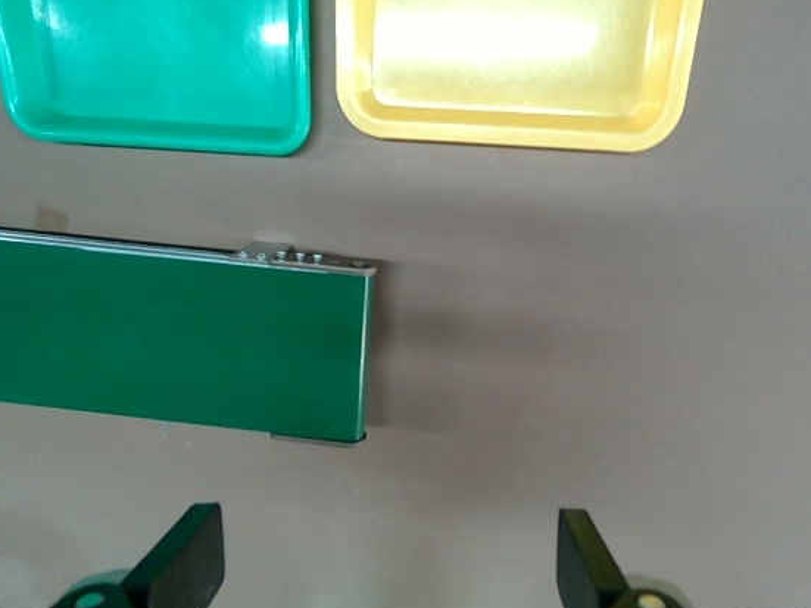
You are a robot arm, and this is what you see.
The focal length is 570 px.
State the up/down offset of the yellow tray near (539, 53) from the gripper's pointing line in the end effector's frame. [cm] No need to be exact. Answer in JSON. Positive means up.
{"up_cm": 23}
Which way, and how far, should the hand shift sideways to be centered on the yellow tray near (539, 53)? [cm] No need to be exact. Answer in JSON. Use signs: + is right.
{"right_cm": 10}
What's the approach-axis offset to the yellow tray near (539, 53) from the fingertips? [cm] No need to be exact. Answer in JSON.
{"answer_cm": 31}
